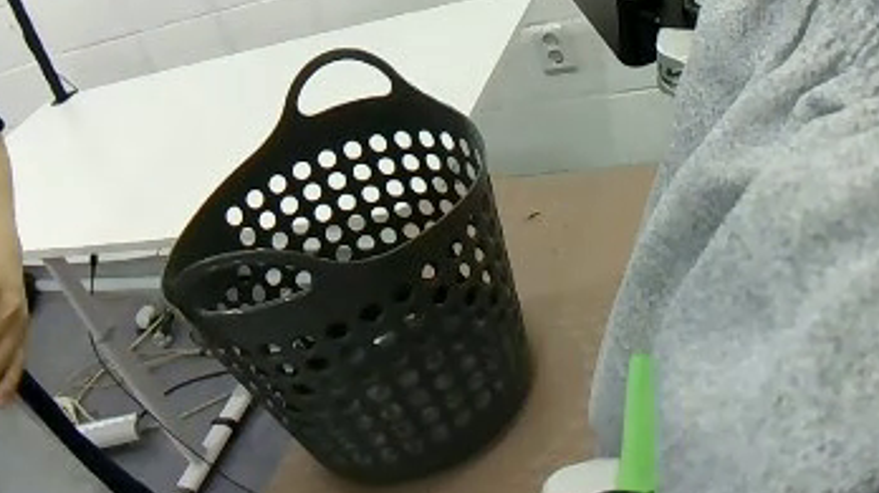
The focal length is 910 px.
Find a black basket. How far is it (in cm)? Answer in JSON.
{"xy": [339, 271], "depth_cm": 49.9}
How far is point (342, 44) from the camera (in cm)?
151.5
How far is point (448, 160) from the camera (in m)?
0.682
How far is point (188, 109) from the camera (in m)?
1.458
